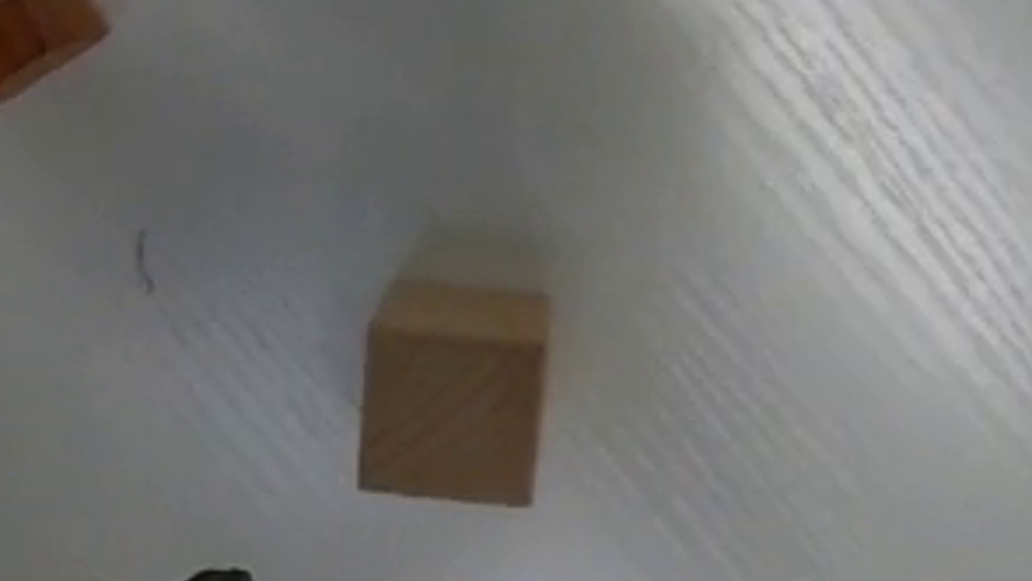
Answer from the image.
Input: Could you tell me whether the brown wooden block at [456, 355] would fit into a gap 7 centimetres wide? Return JSON.
Output: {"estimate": true}
Input: What distance is the brown wooden block at [456, 355] from the camera at (centimetres)? Return JSON.
Output: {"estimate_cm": 22.3}
